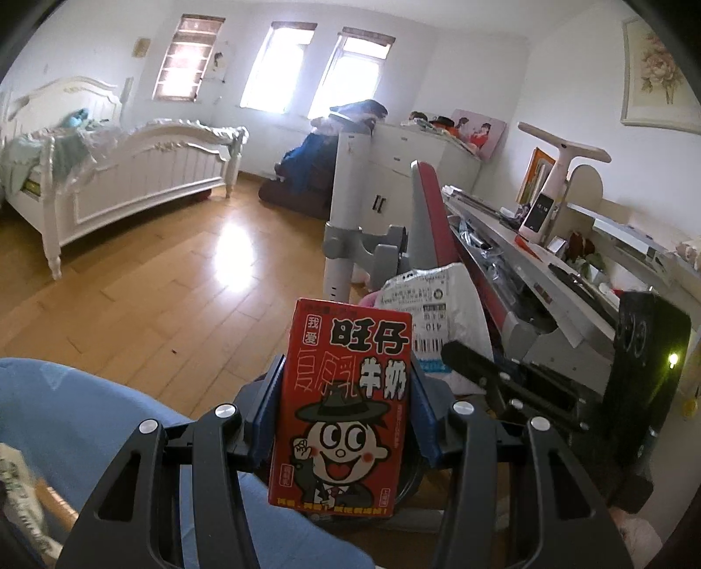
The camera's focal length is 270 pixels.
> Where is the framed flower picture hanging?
On the wall above the desk
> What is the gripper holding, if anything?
The gripper is holding a red carton with a cartoon face in a dark hat on it.
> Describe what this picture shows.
A black gripper holds up a red drink carton in a bright bedroom with a white bed, a wooden floor, a white cabinet and a cluttered desk.
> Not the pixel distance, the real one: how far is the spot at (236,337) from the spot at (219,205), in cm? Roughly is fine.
162 centimeters
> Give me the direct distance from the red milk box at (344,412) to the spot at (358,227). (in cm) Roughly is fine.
58 centimeters
